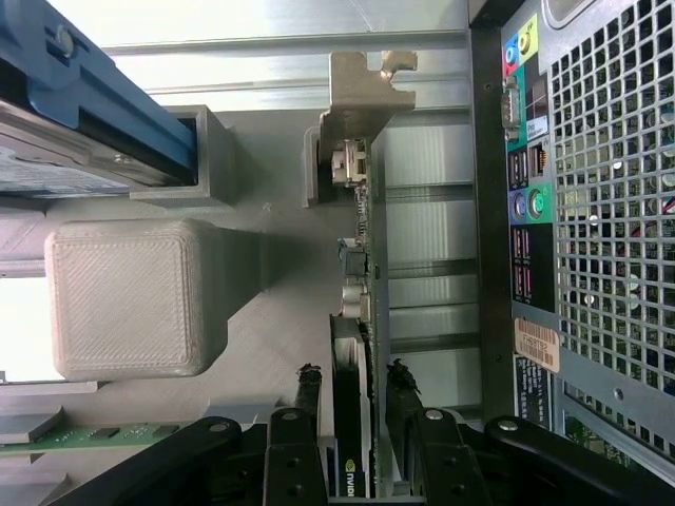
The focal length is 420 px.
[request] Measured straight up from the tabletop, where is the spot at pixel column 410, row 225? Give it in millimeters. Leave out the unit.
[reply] 0
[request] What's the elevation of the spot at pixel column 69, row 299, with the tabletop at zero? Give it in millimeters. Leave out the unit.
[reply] 143
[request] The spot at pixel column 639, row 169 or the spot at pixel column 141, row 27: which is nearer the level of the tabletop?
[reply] spot at pixel column 141, row 27
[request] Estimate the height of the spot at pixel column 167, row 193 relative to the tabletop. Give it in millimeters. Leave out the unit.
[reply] 42
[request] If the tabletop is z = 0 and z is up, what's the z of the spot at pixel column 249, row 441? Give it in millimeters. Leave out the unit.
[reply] 118
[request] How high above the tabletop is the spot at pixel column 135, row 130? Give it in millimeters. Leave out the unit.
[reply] 90
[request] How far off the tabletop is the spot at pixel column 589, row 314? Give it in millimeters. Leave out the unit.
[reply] 74
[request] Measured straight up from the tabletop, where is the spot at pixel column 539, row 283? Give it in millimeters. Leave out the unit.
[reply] 42
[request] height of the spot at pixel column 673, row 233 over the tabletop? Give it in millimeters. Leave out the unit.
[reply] 111
